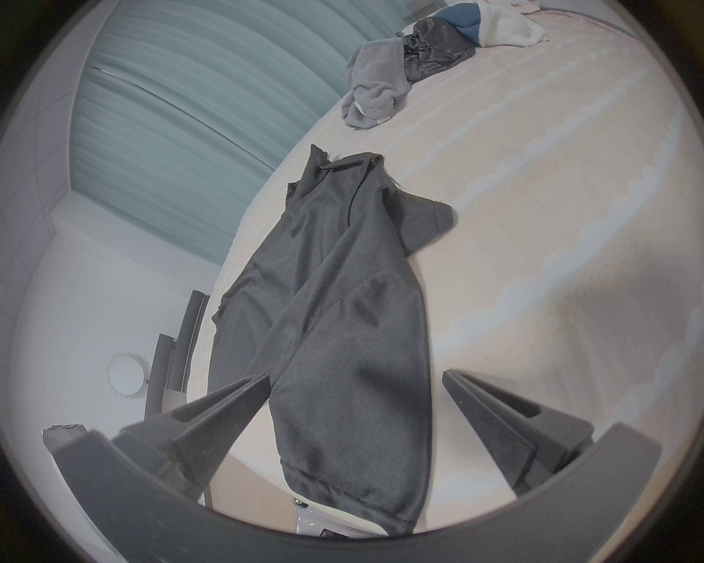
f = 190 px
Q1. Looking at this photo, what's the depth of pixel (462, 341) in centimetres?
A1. 9.0 centimetres

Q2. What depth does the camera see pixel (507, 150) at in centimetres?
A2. 10.2 centimetres

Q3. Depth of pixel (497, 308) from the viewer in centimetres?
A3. 8.3 centimetres

